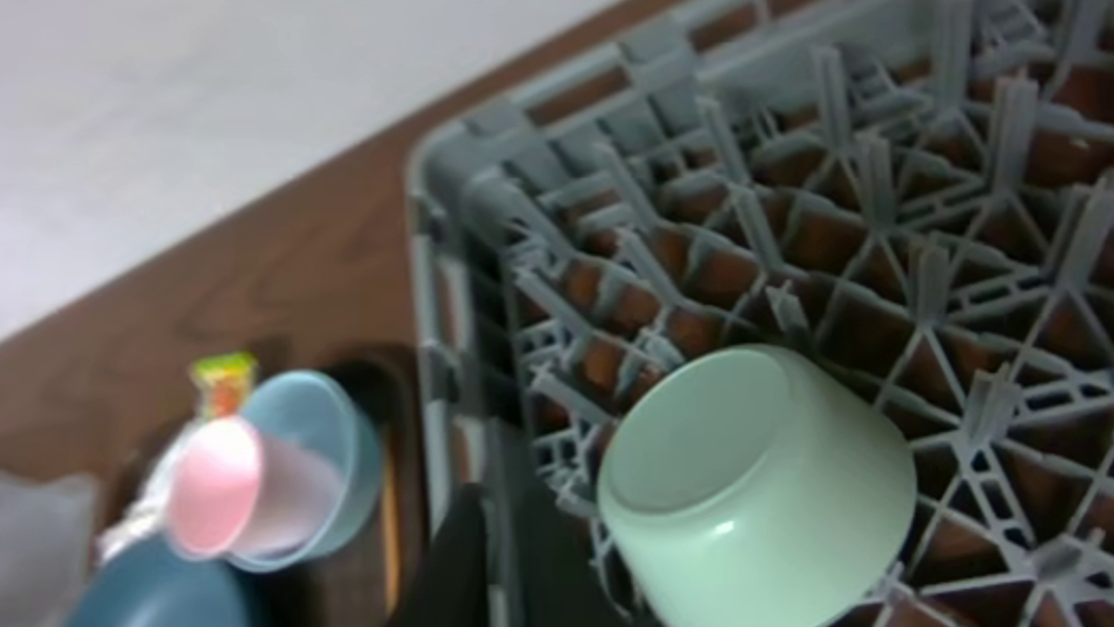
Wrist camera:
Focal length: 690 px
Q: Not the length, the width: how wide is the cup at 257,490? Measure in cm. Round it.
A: 6
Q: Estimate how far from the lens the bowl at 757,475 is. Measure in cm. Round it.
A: 24
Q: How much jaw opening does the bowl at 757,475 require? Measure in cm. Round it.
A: 11
